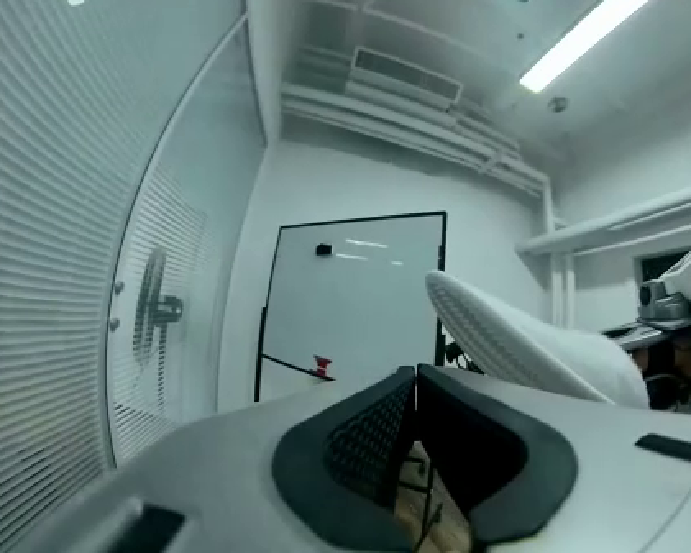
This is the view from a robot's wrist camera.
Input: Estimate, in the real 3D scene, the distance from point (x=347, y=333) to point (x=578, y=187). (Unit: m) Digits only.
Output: 2.78
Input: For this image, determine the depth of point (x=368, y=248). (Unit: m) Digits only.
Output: 1.28
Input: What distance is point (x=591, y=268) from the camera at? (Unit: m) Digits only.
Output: 1.74
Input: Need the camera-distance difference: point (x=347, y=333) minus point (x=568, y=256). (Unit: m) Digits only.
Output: -0.67
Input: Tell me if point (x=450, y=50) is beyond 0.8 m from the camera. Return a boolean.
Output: true
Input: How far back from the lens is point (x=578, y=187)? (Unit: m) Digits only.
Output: 1.79
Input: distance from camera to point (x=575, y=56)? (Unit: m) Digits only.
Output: 0.69
